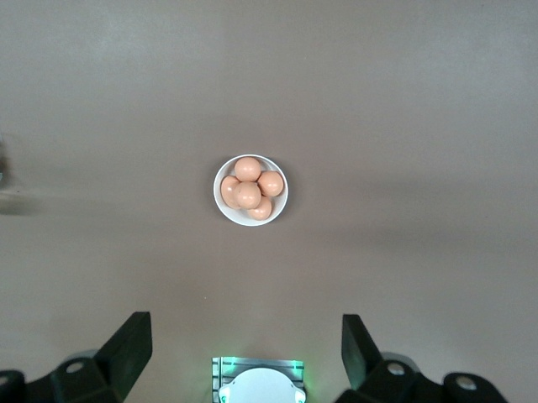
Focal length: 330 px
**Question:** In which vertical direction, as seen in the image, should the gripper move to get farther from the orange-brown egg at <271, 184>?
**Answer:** down

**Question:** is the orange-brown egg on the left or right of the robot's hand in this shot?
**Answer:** right

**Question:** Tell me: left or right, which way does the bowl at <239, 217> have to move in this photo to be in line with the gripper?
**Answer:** right

